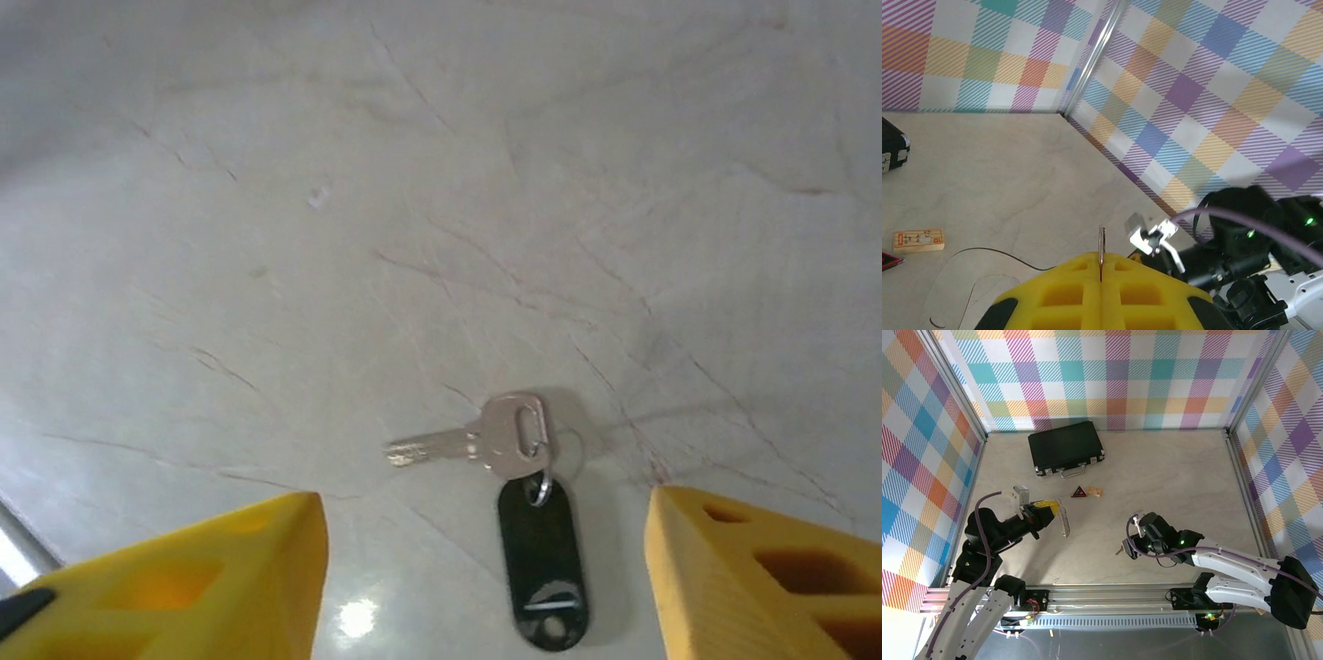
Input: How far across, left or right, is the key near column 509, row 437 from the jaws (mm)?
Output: right by 9
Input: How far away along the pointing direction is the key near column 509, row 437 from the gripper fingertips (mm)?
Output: 75
